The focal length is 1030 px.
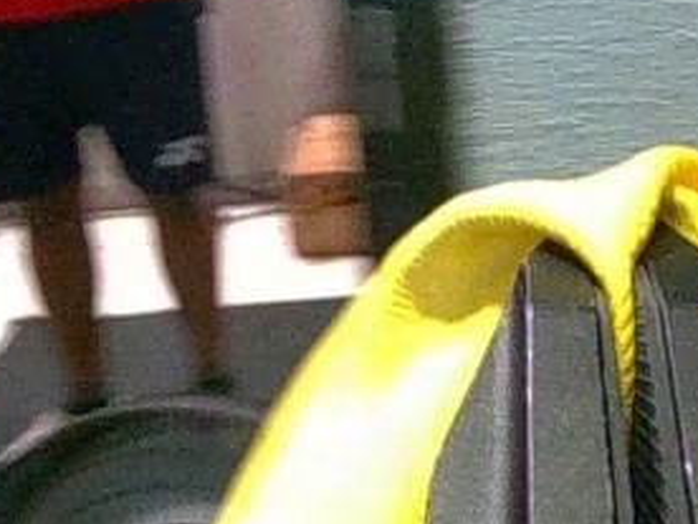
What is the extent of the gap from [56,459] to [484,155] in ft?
1.451

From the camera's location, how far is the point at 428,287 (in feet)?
0.352

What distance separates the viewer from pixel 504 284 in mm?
103

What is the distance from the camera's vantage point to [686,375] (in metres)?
0.078

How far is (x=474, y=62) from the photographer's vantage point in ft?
0.879

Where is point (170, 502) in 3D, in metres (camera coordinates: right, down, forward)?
(-0.102, 0.139, 0.648)

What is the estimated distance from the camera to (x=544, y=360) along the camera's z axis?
0.264 ft

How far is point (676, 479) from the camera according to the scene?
7.3 cm

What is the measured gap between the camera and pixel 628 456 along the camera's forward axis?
8.0 cm

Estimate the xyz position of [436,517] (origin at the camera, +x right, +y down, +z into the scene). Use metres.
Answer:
(0.006, 0.018, 0.076)

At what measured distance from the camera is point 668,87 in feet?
0.879

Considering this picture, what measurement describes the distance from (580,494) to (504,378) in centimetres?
1.3

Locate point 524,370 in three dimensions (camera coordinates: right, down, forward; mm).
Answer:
(14, 9, 82)

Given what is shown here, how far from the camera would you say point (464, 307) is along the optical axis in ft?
0.350
